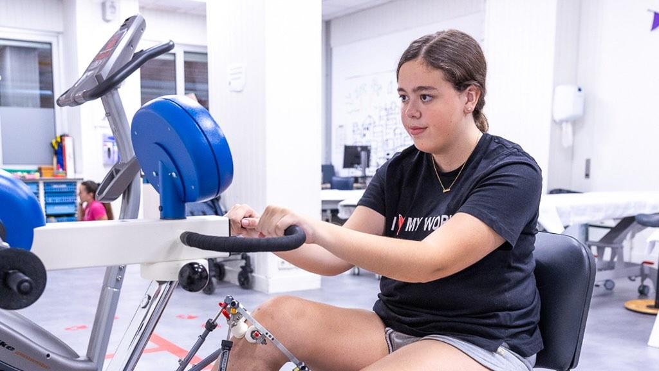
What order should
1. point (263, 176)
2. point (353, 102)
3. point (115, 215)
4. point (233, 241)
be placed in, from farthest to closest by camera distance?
1. point (353, 102)
2. point (115, 215)
3. point (263, 176)
4. point (233, 241)

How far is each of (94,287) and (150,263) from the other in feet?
12.3

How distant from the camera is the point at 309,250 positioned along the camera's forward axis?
1.39 m

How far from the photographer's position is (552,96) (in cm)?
577

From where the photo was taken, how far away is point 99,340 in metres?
1.41

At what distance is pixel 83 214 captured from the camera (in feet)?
17.3

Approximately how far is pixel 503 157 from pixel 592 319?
2.68 meters

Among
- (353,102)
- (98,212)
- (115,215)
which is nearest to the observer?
(98,212)

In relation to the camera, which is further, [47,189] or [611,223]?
[47,189]

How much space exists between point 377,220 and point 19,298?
2.91 feet

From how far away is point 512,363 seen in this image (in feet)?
3.81

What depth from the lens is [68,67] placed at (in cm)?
700

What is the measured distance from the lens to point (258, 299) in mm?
3854

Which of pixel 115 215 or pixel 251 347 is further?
pixel 115 215

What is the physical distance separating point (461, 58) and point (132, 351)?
894mm

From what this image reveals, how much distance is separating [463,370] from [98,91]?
1052 mm

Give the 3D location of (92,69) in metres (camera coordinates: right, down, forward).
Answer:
(-0.58, -0.29, 1.44)

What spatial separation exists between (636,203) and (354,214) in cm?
327

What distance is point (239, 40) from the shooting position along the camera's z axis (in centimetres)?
423

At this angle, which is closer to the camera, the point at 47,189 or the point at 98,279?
the point at 98,279

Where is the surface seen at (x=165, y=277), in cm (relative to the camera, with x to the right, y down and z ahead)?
(-27, 15, 96)

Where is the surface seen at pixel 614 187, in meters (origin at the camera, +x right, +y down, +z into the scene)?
(2.78, 0.02, 5.65)

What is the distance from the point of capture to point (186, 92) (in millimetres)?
8250
